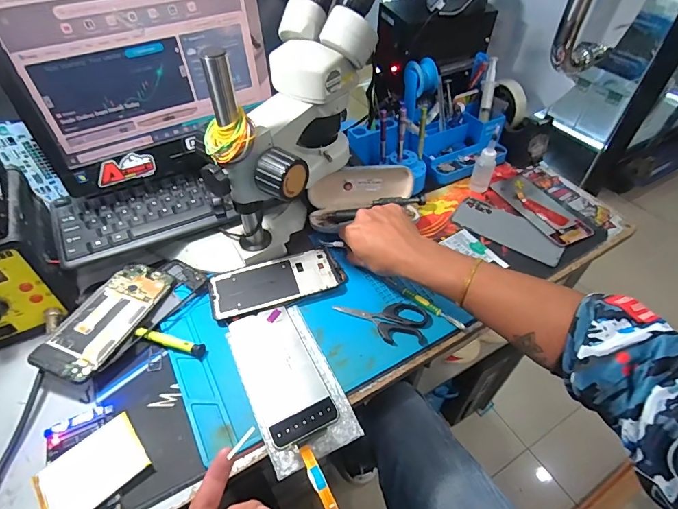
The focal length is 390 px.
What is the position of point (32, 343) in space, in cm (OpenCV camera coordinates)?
(-36.8, 10.7, 47.0)

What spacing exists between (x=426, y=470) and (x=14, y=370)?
51.6cm

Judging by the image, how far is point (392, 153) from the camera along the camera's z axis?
2.050 ft

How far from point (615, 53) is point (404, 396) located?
1648 millimetres

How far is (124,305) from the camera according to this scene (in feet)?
1.559

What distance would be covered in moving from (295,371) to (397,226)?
0.203 m

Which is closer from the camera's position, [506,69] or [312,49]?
[312,49]

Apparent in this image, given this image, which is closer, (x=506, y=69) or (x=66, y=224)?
(x=66, y=224)

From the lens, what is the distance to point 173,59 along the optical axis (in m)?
0.461

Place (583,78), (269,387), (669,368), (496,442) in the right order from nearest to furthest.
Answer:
(669,368), (269,387), (496,442), (583,78)

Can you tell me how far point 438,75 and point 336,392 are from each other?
0.492 metres

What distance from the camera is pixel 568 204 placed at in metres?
0.632

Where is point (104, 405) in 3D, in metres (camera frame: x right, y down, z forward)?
(-0.242, 0.155, 0.404)

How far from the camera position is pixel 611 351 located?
0.320 metres

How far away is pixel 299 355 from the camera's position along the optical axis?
1.452 ft

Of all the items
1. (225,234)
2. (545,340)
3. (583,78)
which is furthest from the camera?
(583,78)

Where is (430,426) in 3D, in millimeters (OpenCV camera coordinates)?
(134, 252, 575)

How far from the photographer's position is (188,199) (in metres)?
0.548

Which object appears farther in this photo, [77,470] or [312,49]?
[312,49]

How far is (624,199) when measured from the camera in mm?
1712

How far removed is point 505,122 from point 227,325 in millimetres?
567

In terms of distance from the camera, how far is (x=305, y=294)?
49.1 cm

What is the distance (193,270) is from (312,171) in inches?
8.09
